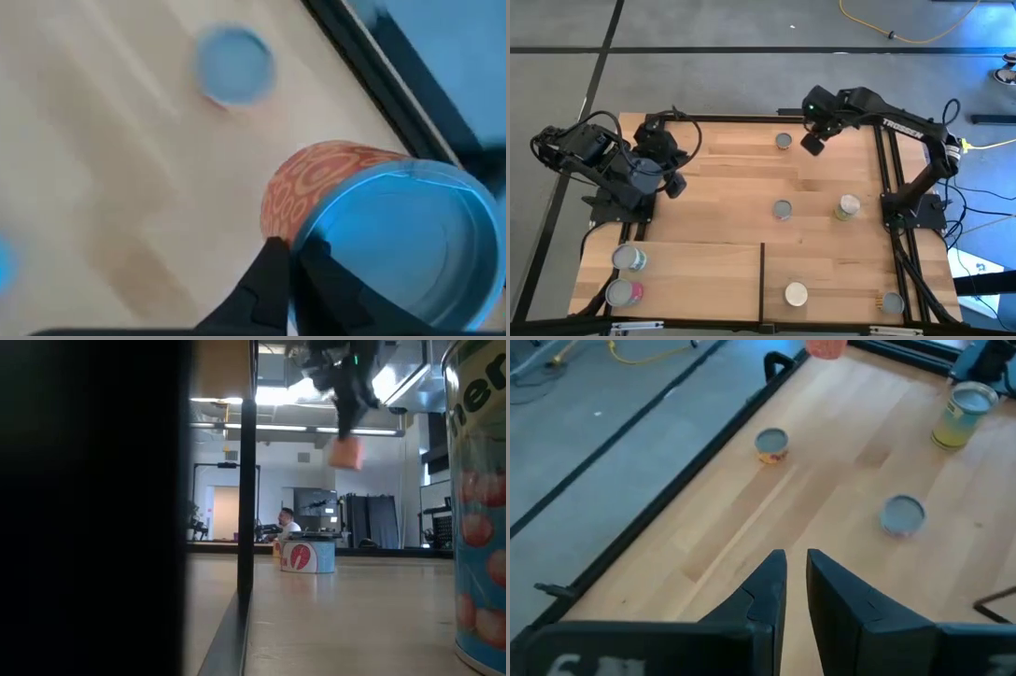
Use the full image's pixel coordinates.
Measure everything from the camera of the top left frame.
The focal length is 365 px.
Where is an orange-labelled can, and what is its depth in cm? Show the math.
Location: (385, 245)
Opposite edges: (283, 163), (505, 277)
Size in pixels = √((505 - 283)² + (277 - 163)²) = 250 px
Actual size ≈ 8.1 cm
Depth = focal length × actual size / size in pixels = 365 × 8.1 / 250 = 11.8 cm
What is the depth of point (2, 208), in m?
0.30
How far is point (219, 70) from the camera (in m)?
0.29
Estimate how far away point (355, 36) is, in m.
0.32
